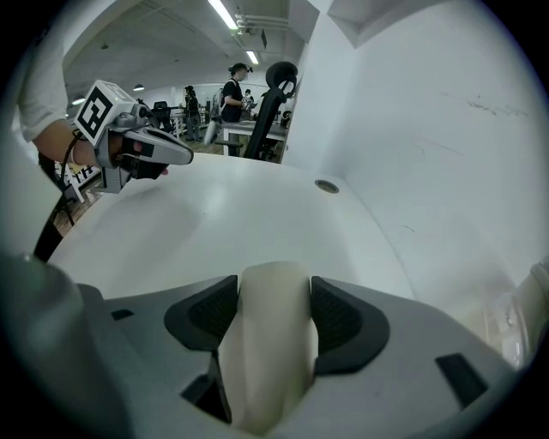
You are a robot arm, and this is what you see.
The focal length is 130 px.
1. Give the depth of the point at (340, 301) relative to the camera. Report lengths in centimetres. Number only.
5.6
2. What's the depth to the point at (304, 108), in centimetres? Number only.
46.4
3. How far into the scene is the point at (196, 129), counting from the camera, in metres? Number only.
2.714
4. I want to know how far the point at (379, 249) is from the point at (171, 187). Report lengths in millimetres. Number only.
421
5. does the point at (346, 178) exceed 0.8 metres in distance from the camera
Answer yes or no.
no
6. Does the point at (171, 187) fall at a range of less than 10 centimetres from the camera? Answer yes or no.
no
